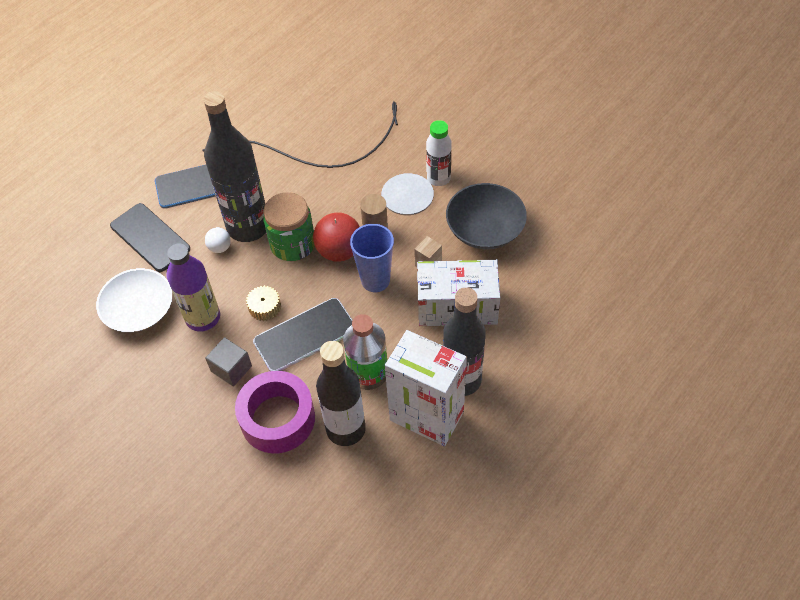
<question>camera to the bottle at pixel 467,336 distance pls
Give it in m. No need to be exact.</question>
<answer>1.3 m or so.</answer>
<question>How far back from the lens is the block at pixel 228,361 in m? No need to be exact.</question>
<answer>Maybe 1.4 m.</answer>
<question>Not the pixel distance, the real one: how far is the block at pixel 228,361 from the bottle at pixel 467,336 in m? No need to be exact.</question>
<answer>~0.4 m</answer>
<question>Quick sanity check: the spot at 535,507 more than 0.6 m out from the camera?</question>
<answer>yes</answer>
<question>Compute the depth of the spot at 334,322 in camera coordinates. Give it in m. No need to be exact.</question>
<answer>That's 1.5 m.</answer>
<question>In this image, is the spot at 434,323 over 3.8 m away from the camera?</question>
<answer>no</answer>
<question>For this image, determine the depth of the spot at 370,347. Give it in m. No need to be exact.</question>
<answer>About 1.4 m.</answer>
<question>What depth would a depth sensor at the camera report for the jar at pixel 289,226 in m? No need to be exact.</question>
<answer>Estimated at 1.5 m.</answer>
